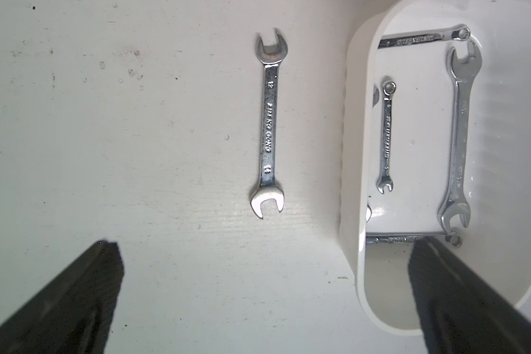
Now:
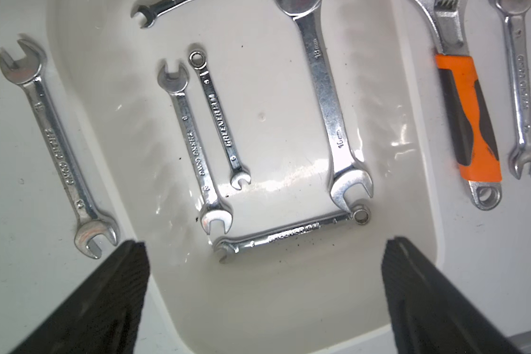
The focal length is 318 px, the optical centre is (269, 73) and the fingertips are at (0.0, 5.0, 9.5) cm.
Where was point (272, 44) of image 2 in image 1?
[435, 94]
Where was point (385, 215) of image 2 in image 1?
[474, 244]
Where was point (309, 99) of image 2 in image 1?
[445, 140]
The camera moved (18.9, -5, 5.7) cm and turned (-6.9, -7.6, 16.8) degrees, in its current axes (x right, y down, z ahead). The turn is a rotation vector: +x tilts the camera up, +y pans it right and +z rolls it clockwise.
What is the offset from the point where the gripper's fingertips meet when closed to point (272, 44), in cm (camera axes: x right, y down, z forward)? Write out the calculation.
Match in image 1: (435, 94)
Lens distortion: small
Corrected for the turn = (435, 94) rotated by (6.9, 7.6, -16.8) degrees = (487, -4)
Shift in x = 487 - 272 = 215 px
Pixels from centre = 487 - 269 = 218 px
Depth = (focal length * move right - pixels from centre * move ahead) / shift = (318 * 18.9 - 218 * 5.7) / 215 = (6010.2 - 1242.6) / 215 = 4767.6 / 215 = 22.2 cm
Right of the camera = (x - centre x) * depth / focal length = (272 - 269) * 22.2 / 318 = 0.2 cm
Down from the camera = (y - centre y) * depth / focal length = (44 - 73) * 22.2 / 318 = -2.0 cm
From the fingertips = (right, down, depth) - fingertips = (0.2, -2.0, 22.2) - (0.0, 5.0, 9.5) = (0.2, -7.0, 12.7) cm
Is that point where the fingertips would close? no
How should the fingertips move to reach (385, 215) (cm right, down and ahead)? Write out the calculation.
Match in image 1: (474, 244)
Lens distortion: small
Corrected for the turn = (474, 244) rotated by (6.9, 7.6, -16.8) degrees = (567, 138)
Shift in x = 567 - 385 = 182 px
Pixels from centre = 567 - 269 = 298 px
Depth = (focal length * move right - pixels from centre * move ahead) / shift = (318 * 18.9 - 298 * 5.7) / 182 = (6010.2 - 1698.6) / 182 = 4311.6 / 182 = 23.7 cm
Right of the camera: about 8.6 cm
Down from the camera: about 9.9 cm
From the fingertips = (right, down, depth) - fingertips = (8.6, 9.9, 23.7) - (0.0, 5.0, 9.5) = (8.6, 4.9, 14.2) cm
Is that point where the fingertips would close? no
